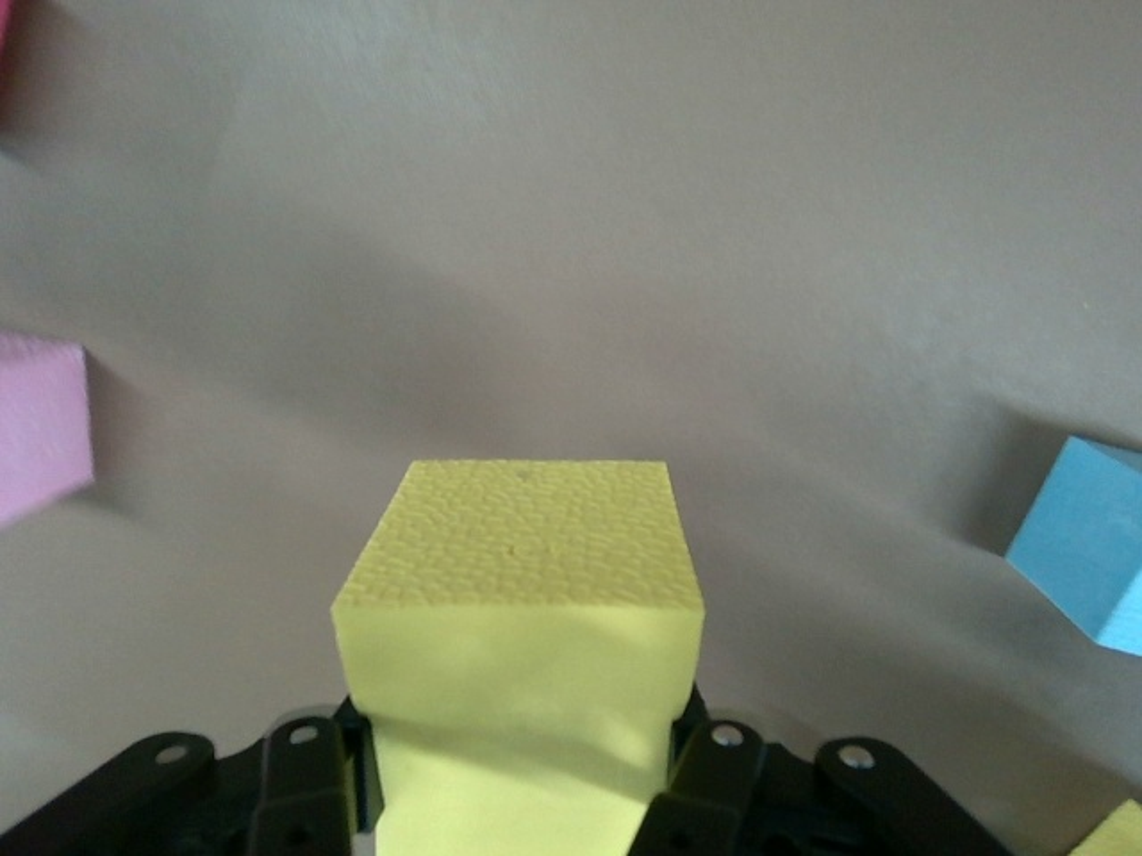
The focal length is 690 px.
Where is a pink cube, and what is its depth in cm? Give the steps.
Position in the image: (36, 428)
Endpoints: (47, 341), (47, 503)
Apparent size = 503 - 341 = 162 px
Real size ≈ 6.8 cm
Distance = focal length * real size / apparent size = 690 * 6.8 / 162 = 29.0 cm
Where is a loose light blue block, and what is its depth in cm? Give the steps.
Position in the image: (1089, 562)
Endpoints: (1074, 437), (1074, 625)
Apparent size = 625 - 437 = 188 px
Real size ≈ 7.5 cm
Distance = focal length * real size / apparent size = 690 * 7.5 / 188 = 27.5 cm
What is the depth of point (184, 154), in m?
0.267
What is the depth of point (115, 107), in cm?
26.4
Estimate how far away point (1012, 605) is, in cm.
30.7
